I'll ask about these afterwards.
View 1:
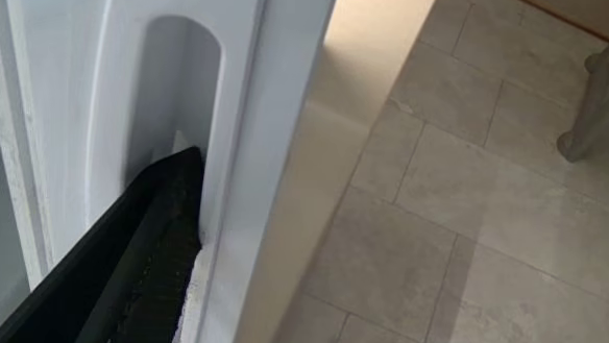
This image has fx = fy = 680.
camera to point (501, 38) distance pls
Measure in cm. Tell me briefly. It's about 218 cm away.
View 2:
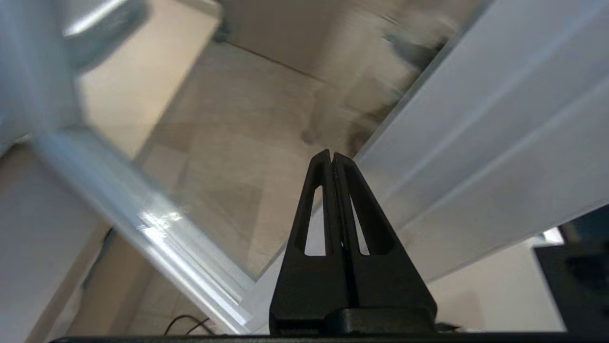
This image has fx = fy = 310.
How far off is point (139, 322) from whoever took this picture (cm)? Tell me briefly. I'd say 106 cm.
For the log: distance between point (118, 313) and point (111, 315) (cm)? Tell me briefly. Around 2 cm, point to point.
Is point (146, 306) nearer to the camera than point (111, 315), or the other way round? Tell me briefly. It's point (111, 315).
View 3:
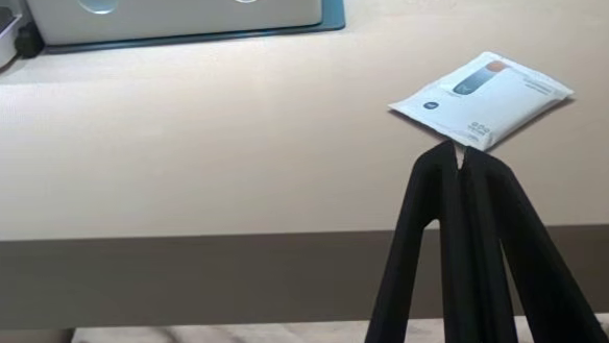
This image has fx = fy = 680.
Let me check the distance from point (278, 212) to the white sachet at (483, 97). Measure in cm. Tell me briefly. Straight line: 20 cm.
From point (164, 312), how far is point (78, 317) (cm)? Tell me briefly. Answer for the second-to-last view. Around 47 cm.
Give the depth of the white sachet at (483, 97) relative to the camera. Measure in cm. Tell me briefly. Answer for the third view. Roughly 55 cm from the viewpoint.
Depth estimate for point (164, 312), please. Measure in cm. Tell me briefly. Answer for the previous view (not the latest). That's 112 cm.
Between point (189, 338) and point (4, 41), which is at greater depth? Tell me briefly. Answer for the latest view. Point (189, 338), I'd say.
